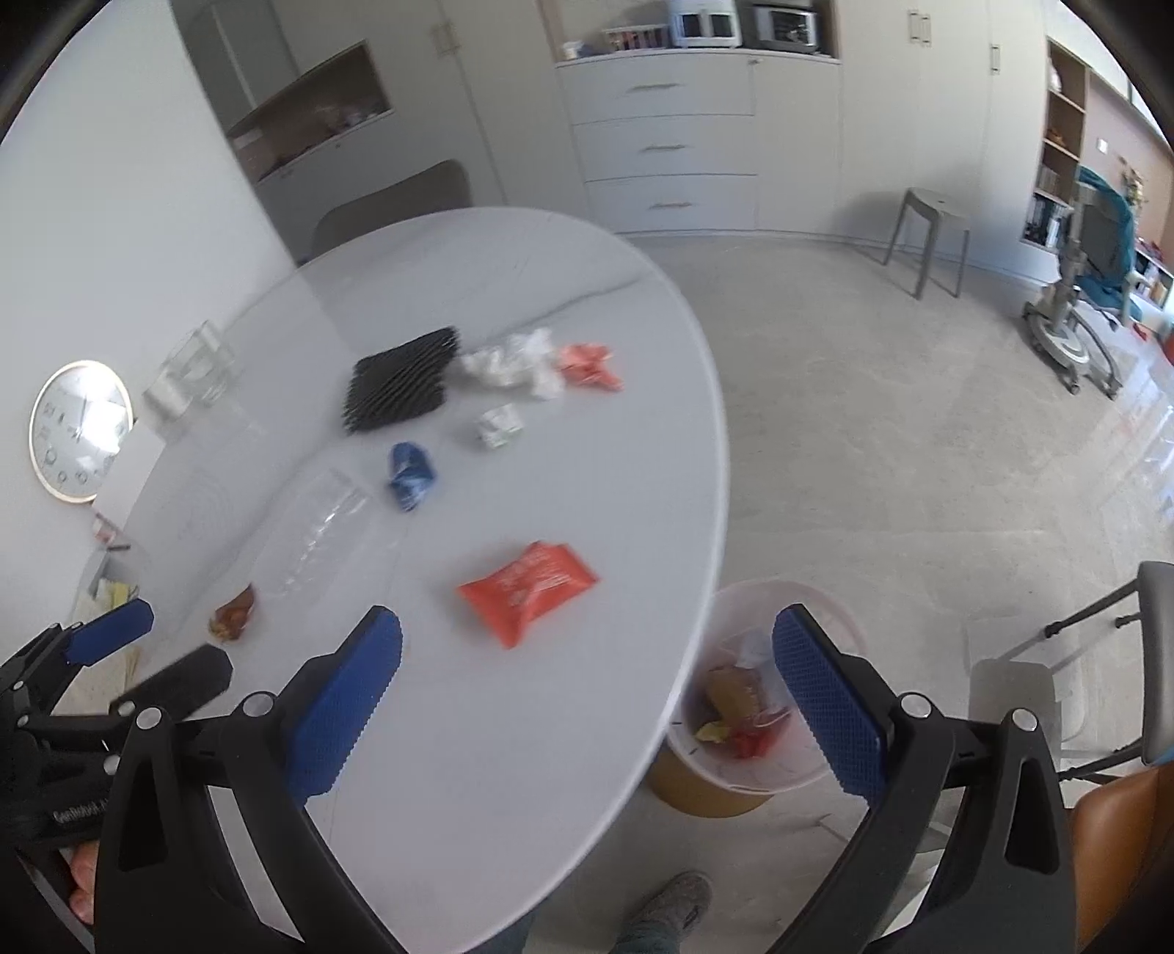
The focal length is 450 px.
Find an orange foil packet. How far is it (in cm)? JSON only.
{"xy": [529, 591], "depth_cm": 27.5}
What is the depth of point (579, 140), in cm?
158.2
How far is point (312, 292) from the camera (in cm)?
71.1
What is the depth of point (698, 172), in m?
1.63
